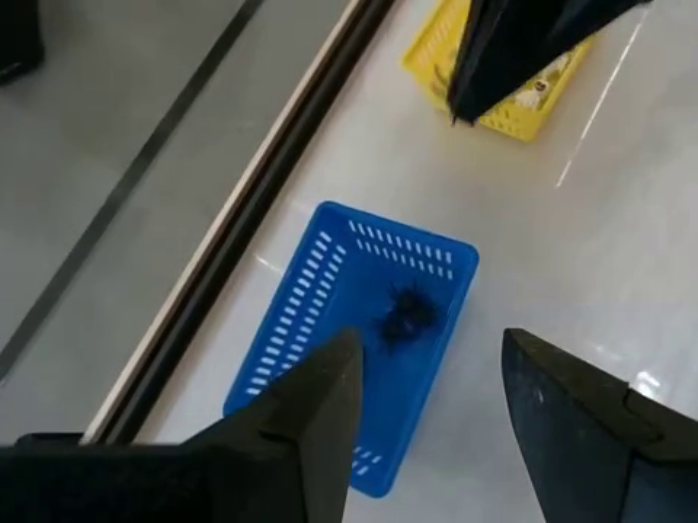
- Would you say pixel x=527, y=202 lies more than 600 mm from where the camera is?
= no
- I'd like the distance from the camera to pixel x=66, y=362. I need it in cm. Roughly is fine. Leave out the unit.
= 152
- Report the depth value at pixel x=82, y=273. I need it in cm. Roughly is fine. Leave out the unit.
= 161
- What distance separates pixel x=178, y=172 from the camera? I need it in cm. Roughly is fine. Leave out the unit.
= 162
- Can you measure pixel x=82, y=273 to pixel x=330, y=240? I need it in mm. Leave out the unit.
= 1538
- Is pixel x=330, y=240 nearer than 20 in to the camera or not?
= yes
